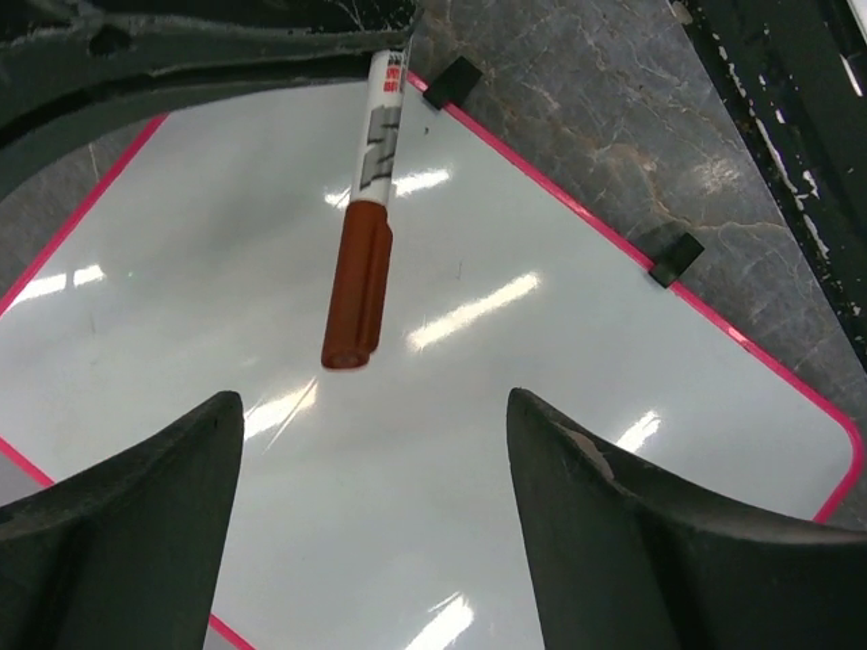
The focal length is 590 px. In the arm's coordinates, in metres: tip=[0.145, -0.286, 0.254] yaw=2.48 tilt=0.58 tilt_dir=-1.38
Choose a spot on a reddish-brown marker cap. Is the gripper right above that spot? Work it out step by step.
Reddish-brown marker cap: at (365, 240)
Where the gripper would land: (550, 184)
Gap right in the picture ≈ -0.006 m
Gap up in the picture ≈ 0.038 m (measured in the arm's xy plane; from this camera angle, the point appears below the landing spot)
Picture right, in the arm's axes = (cos(yaw), sin(yaw)) = (cos(2.48), sin(2.48)) = (-0.789, 0.614)
Picture up, in the arm's axes = (-sin(yaw), cos(yaw)) = (-0.614, -0.789)
Move = gap right × picture right + gap up × picture up = -0.006 × (-0.789, 0.614) + 0.038 × (-0.614, -0.789) = (-0.019, -0.034) m
Goal = tip + move = (0.145, -0.286) + (-0.019, -0.034) = (0.126, -0.320) m
Distance to move = √((-0.019)² + (-0.034)²) = 0.039 m
Lined up (within 0.02 m)? 0.039 ≥ 0.02, so no
